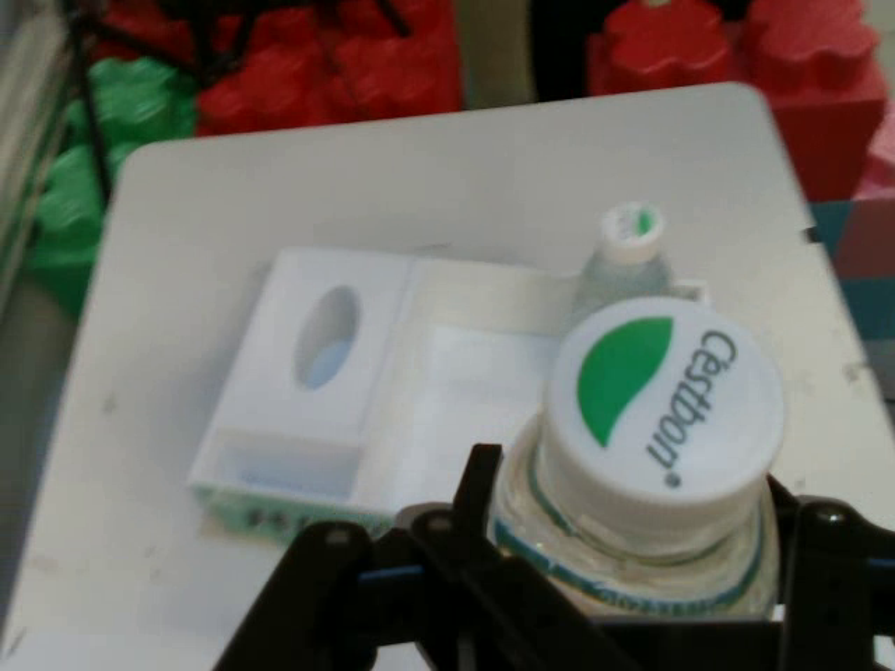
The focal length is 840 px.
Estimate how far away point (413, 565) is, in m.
0.132
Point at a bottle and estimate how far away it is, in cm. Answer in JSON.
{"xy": [632, 492], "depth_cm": 11.8}
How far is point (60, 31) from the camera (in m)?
0.958
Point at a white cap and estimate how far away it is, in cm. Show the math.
Location: (663, 434)
Endpoints: (548, 386), (769, 465)
Size in the image = sqrt((769 - 548)^2 + (465 - 386)^2) = 235 px
True size: about 3.2 cm
Distance from the camera = focal length * true size / size in the image = 840 * 3.2 / 235 = 11.4 cm
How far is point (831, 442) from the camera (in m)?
0.569
